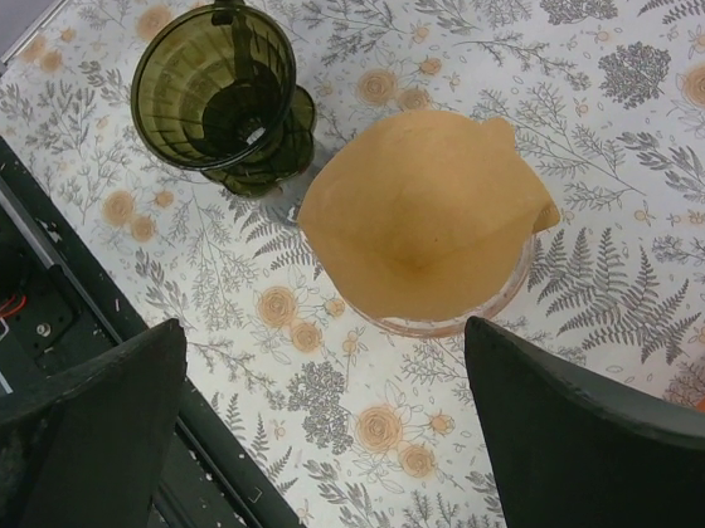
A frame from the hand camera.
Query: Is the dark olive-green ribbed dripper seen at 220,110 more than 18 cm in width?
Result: nope
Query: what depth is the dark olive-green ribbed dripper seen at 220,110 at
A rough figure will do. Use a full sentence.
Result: Looking through the camera, the dark olive-green ribbed dripper seen at 220,110 is about 0.35 m away.
